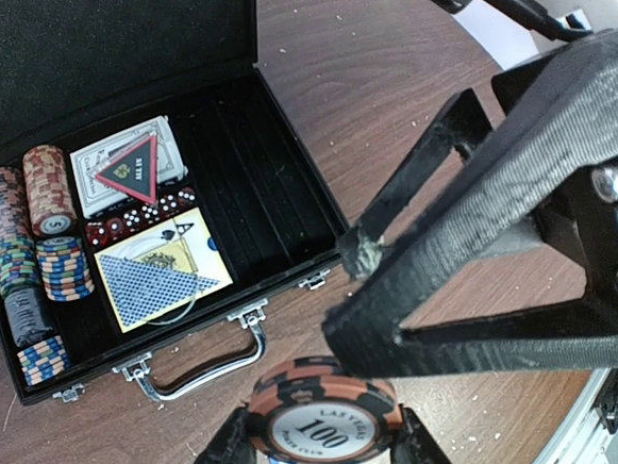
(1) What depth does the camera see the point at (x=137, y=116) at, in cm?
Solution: 28.1
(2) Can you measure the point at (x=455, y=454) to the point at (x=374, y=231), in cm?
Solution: 27.6
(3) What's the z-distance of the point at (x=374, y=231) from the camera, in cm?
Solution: 12.5
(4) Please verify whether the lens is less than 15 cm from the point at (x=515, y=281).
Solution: nope
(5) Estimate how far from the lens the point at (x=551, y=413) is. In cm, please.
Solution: 30.0
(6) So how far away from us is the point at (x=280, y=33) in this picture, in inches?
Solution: 15.3
